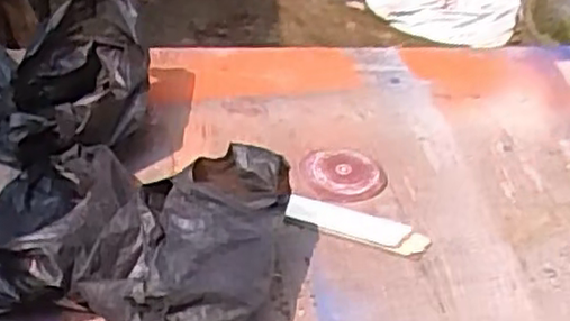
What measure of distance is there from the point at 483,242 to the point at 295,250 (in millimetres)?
196

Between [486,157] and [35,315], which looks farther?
[486,157]

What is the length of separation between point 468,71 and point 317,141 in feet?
0.833

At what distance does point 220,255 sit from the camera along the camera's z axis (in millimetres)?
608

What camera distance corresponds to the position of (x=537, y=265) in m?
0.778

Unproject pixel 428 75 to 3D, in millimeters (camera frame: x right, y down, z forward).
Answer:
(190, -112, 1042)

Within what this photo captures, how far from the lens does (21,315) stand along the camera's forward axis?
659 mm

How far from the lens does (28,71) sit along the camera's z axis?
2.809 feet

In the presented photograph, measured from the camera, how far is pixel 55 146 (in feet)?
2.512

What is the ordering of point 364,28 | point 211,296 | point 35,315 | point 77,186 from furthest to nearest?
point 364,28
point 77,186
point 35,315
point 211,296

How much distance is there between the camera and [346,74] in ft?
3.438

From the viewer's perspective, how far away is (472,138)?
3.072 feet

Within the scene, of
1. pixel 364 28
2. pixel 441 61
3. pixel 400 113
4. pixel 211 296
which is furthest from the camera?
pixel 364 28

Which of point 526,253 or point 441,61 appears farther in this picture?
point 441,61

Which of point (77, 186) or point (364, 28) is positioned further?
point (364, 28)

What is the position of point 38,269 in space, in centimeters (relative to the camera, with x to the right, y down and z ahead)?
(-20.3, 9.0, 61.6)

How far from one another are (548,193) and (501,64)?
0.276 m

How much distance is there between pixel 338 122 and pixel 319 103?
3.3cm

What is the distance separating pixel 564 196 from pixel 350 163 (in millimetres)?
235

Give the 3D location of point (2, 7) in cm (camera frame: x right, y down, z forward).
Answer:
(-95.0, -51.8, 254.1)

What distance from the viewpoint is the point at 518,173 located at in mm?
900

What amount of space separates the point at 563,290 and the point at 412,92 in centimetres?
34.9

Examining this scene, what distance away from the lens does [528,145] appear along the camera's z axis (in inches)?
36.90
